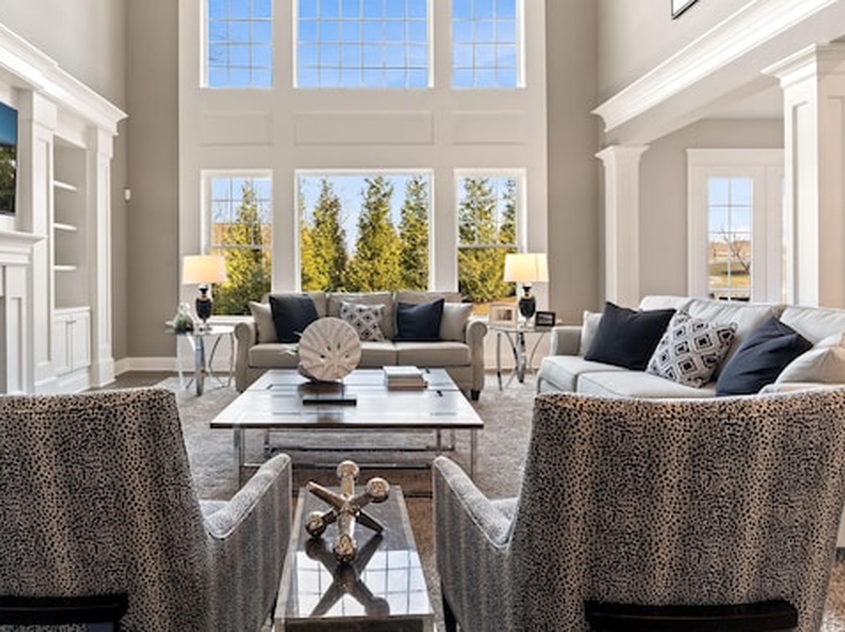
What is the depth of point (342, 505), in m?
1.683
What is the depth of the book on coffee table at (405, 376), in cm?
406.2
